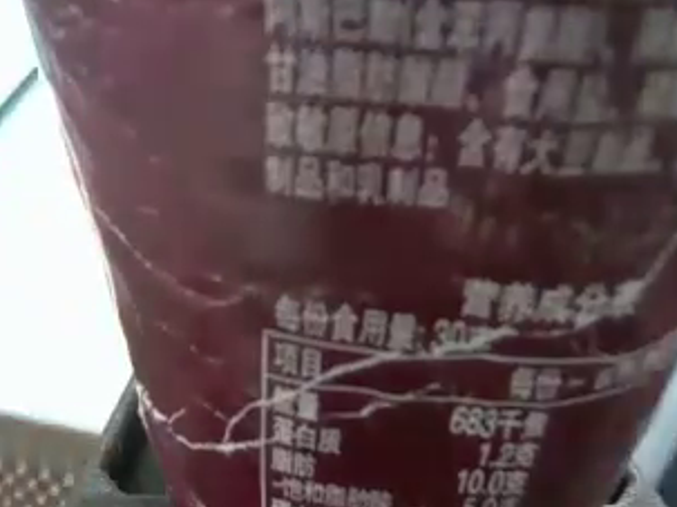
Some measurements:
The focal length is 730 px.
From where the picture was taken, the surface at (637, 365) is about 1.9 inches away.
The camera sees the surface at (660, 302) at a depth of 1.8 inches.
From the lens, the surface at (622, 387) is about 1.9 inches away.
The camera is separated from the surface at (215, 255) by 1.7 inches.
